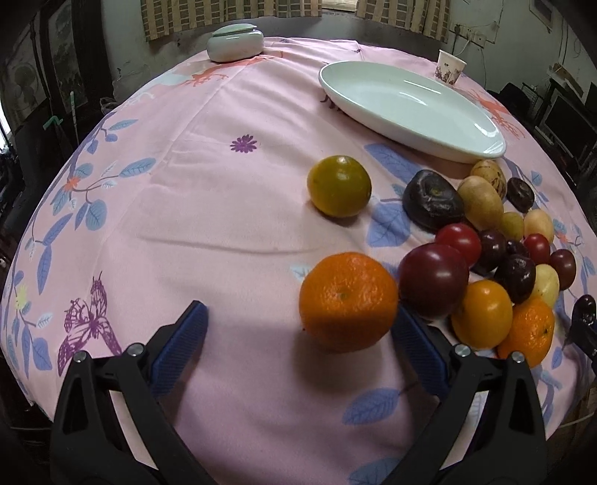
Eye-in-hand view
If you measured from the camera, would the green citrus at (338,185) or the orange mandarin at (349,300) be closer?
the orange mandarin
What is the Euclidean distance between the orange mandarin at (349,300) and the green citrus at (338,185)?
roughly 6.6 cm
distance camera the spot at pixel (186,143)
roughly 19.5 cm
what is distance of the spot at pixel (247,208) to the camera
roughly 15.0 cm
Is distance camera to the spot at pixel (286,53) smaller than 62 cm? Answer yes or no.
yes
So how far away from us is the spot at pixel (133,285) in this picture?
roughly 11.2 cm
